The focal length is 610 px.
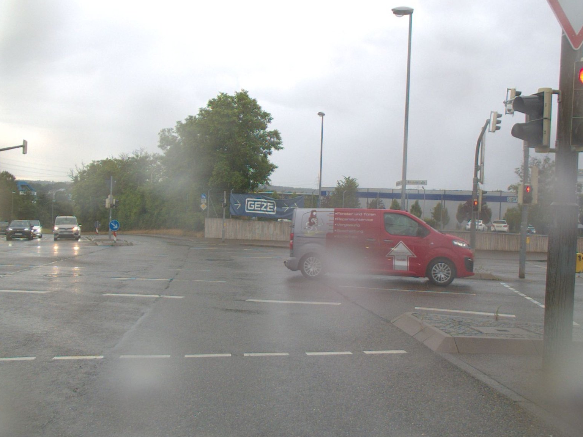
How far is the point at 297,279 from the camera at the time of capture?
16.0 m

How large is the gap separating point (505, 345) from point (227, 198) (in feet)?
141

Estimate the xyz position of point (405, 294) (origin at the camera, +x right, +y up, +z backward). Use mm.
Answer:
(2392, -1525, -13019)

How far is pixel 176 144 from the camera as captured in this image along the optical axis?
182ft

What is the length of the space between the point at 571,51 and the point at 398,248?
31.8ft

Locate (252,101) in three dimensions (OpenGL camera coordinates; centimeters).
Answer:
(-305, 877, -4825)

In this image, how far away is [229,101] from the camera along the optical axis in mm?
48782

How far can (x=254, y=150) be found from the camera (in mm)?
48190

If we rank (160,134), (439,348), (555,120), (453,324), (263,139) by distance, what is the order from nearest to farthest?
(555,120) < (439,348) < (453,324) < (263,139) < (160,134)

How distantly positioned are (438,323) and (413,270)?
24.4 feet

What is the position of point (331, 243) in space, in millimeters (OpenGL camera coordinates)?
(1039, -623, -16032)

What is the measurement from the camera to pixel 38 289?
12962 millimetres

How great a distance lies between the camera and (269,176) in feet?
163

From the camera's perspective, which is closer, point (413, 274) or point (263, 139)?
point (413, 274)

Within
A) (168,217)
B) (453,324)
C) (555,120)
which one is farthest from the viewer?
(168,217)

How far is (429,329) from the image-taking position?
8085 mm

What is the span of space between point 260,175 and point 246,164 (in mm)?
1424

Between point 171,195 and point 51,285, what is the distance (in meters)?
52.8

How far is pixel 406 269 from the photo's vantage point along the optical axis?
621 inches

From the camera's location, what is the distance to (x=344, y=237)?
52.5 ft

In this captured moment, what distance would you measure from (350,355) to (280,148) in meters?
44.2

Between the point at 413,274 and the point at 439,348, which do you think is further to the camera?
the point at 413,274

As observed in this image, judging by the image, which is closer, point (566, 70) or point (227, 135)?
point (566, 70)
